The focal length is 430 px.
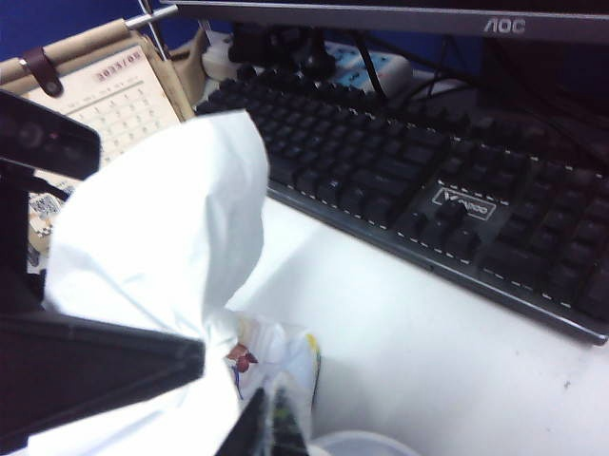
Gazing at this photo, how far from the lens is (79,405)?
0.459ft

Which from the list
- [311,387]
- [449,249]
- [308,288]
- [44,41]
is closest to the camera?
[311,387]

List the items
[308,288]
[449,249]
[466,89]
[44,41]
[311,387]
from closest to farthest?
[311,387]
[449,249]
[308,288]
[466,89]
[44,41]

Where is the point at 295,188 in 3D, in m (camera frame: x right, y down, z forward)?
(-0.012, -0.033, 0.370)

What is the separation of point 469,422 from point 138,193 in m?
0.216

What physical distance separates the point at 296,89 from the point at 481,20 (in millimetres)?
212

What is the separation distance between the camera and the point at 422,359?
27.5cm

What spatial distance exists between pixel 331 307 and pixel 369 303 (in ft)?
0.090

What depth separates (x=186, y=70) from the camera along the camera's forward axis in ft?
1.722

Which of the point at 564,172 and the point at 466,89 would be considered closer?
the point at 564,172

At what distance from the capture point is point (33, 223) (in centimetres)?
39.3

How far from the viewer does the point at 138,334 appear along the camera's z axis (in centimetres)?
13.4

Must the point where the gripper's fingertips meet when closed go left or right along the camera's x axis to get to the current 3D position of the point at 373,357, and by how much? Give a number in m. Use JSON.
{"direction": "right", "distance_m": 0.050}

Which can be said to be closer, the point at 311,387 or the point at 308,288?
the point at 311,387

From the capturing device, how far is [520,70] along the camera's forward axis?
342 mm

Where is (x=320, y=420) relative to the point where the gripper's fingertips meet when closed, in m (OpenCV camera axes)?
(0.015, 0.080, 0.167)

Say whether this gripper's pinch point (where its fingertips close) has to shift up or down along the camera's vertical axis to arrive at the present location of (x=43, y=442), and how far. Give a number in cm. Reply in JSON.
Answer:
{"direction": "down", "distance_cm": 3.1}

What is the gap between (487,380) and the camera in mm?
259

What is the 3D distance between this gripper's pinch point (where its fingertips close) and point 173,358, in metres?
0.049

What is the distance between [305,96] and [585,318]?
30.7 cm

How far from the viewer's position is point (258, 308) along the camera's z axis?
325 mm

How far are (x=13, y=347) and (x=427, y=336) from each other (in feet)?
0.749

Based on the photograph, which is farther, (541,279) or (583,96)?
(583,96)

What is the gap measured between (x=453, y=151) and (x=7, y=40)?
20.69 inches

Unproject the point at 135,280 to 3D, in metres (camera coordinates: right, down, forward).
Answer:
(-0.056, 0.017, 0.140)

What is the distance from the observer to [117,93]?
1.237 feet

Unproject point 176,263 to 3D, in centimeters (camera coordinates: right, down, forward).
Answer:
(-4.3, 1.2, 14.0)
